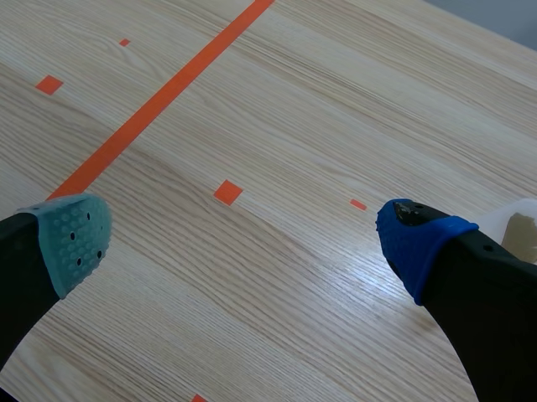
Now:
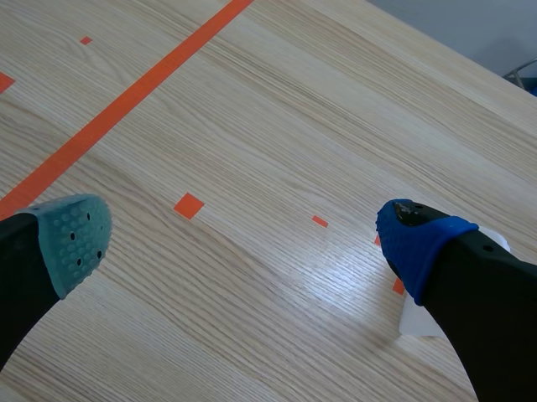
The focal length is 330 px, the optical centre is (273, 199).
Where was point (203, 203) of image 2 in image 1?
[242, 190]
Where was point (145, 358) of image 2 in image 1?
[193, 338]
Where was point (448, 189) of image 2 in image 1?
[490, 170]
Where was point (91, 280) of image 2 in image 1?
[138, 264]
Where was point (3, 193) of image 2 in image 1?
[56, 185]
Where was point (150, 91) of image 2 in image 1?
[186, 86]
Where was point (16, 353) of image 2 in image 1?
[74, 332]
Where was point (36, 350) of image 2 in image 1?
[91, 329]
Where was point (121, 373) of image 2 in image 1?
[170, 352]
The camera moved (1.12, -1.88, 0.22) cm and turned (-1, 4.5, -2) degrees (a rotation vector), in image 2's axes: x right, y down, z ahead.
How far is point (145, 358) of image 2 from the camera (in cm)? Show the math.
In image 1: (193, 338)
Lens distortion: small
Corrected for the turn = (193, 338) rotated by (1, -4.5, 2) degrees = (161, 331)
Shift in y = 331 − 358 = -27 px
Pixels from centre = 331 − 199 = 132 px
Depth = (focal length × move down − pixels from centre × move ahead) ÷ shift = (330 × (-1.88) − 132 × 0.22) ÷ (-27) = (-620.4 − 29.04) ÷ (-27) = -649.44 ÷ (-27) = 24.1 cm
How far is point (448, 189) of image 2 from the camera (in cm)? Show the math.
In image 1: (490, 170)
Lens distortion: small
Corrected for the turn = (490, 170) rotated by (1, -4.5, 2) degrees = (456, 172)
Shift in y = 172 − 189 = -17 px
Pixels from centre = 172 − 199 = -27 px
Depth = (focal length × move down − pixels from centre × move ahead) ÷ shift = (330 × (-1.88) − (-27) × 0.22) ÷ (-17) = (-620.4 − (-5.94)) ÷ (-17) = -614.46 ÷ (-17) = 36.1 cm
